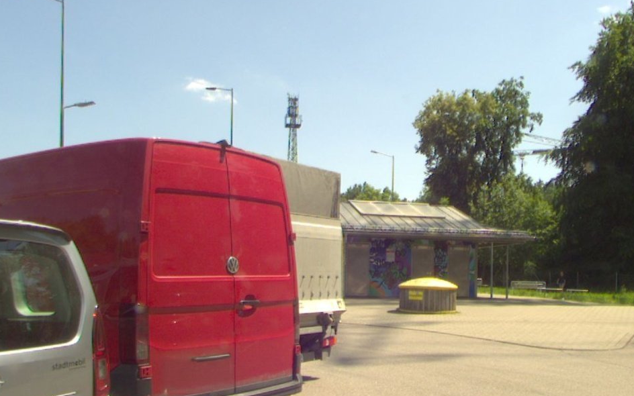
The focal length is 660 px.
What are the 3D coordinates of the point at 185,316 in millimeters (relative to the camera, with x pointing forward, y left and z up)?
(5122, 1029, -888)

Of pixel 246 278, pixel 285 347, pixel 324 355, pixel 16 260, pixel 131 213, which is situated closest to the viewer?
pixel 16 260

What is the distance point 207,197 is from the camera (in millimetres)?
5458

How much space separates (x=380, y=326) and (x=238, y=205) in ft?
40.9

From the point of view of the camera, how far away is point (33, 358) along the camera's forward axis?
11.5 feet

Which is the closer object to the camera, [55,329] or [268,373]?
[55,329]

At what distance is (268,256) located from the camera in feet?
19.4

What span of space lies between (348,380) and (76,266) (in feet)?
19.3

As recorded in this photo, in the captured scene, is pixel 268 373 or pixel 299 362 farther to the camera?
pixel 299 362

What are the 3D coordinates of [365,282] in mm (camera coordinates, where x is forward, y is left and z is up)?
(29160, -2168, -3603)

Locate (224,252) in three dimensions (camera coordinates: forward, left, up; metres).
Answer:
(5.50, 0.76, -0.44)

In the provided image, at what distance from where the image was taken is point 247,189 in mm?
5794

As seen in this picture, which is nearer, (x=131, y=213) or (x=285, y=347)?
(x=131, y=213)

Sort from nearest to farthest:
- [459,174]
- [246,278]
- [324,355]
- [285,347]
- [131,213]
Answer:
[131,213]
[246,278]
[285,347]
[324,355]
[459,174]

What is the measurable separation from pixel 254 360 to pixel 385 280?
23990 mm

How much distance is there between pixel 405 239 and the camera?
29598 mm

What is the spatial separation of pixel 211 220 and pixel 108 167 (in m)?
0.89

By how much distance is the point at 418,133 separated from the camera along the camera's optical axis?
63977 mm

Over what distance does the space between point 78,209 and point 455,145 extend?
202ft

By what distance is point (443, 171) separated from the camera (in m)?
64.1

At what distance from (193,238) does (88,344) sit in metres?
1.54

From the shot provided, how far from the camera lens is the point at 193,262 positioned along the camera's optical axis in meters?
5.23

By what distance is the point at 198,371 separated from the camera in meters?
5.17
